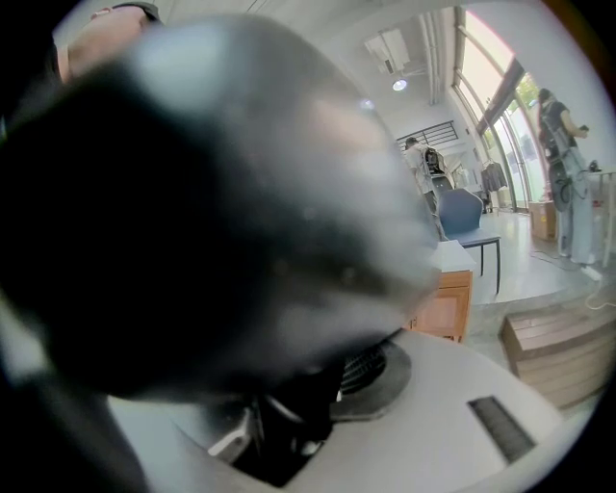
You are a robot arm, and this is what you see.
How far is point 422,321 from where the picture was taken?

Looks like 22.8 in.

